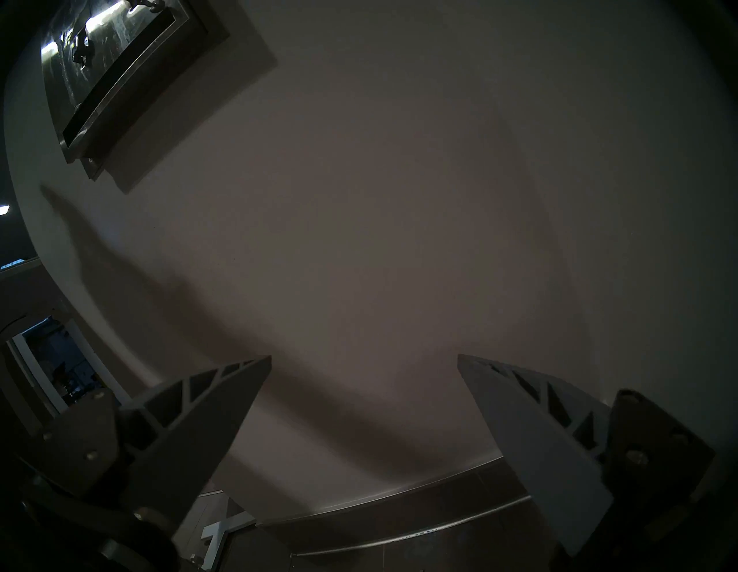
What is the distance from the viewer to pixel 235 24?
31.3 cm

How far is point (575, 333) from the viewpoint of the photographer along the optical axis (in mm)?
413

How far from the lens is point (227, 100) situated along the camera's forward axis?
34.9 cm

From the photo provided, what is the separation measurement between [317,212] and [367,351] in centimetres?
23.1

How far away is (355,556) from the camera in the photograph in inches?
23.64

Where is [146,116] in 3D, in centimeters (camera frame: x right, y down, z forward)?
(-33.4, -25.7, 36.0)

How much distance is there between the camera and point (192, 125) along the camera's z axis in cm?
36.2

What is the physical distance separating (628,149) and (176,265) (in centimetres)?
70.9

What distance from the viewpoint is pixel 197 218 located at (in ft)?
1.328

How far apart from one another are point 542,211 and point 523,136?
104mm

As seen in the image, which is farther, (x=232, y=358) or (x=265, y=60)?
(x=232, y=358)

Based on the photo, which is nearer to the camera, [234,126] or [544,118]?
[544,118]

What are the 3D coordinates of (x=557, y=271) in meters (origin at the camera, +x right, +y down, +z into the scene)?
(0.284, -0.019, 0.385)

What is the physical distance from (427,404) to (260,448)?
1.178 ft

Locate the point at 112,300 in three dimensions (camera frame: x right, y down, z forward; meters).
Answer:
(-0.480, 0.032, 0.466)

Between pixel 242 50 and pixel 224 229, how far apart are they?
25.3cm

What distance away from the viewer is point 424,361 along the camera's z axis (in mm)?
450

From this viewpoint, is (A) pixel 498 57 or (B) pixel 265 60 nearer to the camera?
(A) pixel 498 57

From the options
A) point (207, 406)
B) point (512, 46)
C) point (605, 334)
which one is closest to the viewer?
point (207, 406)

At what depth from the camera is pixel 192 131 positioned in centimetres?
36.5

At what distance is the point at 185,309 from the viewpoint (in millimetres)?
456

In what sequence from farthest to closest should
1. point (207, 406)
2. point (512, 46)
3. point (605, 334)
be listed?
point (605, 334)
point (512, 46)
point (207, 406)

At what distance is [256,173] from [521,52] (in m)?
0.389
